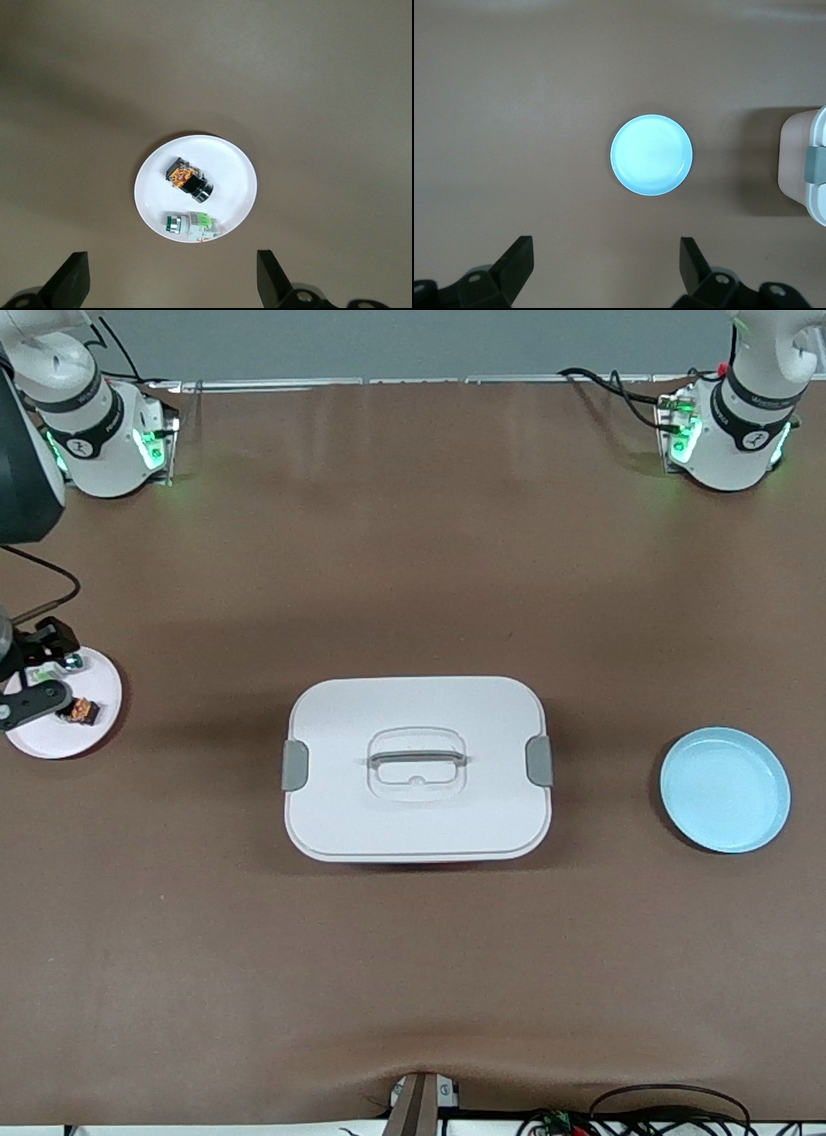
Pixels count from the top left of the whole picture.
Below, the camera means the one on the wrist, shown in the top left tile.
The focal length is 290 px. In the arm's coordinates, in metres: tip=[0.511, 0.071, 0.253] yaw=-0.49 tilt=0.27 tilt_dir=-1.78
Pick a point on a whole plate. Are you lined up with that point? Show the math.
Whole plate: pixel (235, 173)
Where the gripper would land: (167, 128)
Gap right in the picture ~ 0.099 m
Gap up in the picture ~ -0.073 m
Picture right, in the arm's axes = (cos(yaw), sin(yaw)) = (cos(-0.49), sin(-0.49)) = (0.882, -0.471)
Picture up, in the arm's axes = (-sin(yaw), cos(yaw)) = (0.471, 0.882)
Move = gap right * picture right + gap up * picture up = 0.099 * (0.882, -0.471) + (-0.073) * (0.471, 0.882) = (0.053, -0.111) m
Goal = tip + move = (0.511, 0.071) + (0.053, -0.111) = (0.564, -0.040) m
Length of the move = sqrt(0.053**2 + (-0.111)**2) = 0.123 m
Lined up (within 0.02 m)? 0.123 >= 0.02, so no
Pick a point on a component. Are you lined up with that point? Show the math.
Component: pixel (191, 224)
Where the gripper would land: (167, 128)
Gap right in the picture ~ 0.029 m
Gap up in the picture ~ -0.142 m
Picture right, in the arm's axes = (cos(yaw), sin(yaw)) = (cos(-0.49), sin(-0.49)) = (0.882, -0.471)
Picture up, in the arm's axes = (-sin(yaw), cos(yaw)) = (0.471, 0.882)
Move = gap right * picture right + gap up * picture up = 0.029 * (0.882, -0.471) + (-0.142) * (0.471, 0.882) = (-0.041, -0.139) m
Goal = tip + move = (0.511, 0.071) + (-0.041, -0.139) = (0.470, -0.068) m
Length of the move = sqrt((-0.041)**2 + (-0.139)**2) = 0.145 m
Lined up (within 0.02 m)? 0.145 >= 0.02, so no
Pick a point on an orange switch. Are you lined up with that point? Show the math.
Orange switch: pixel (189, 179)
Where the gripper would land: (167, 128)
Gap right in the picture ~ 0.028 m
Gap up in the picture ~ -0.067 m
Picture right, in the arm's axes = (cos(yaw), sin(yaw)) = (cos(-0.49), sin(-0.49)) = (0.882, -0.471)
Picture up, in the arm's axes = (-sin(yaw), cos(yaw)) = (0.471, 0.882)
Move = gap right * picture right + gap up * picture up = 0.028 * (0.882, -0.471) + (-0.067) * (0.471, 0.882) = (-0.007, -0.072) m
Goal = tip + move = (0.511, 0.071) + (-0.007, -0.072) = (0.504, -0.001) m
Length of the move = sqrt((-0.007)**2 + (-0.072)**2) = 0.072 m
Lined up (within 0.02 m)? 0.072 >= 0.02, so no
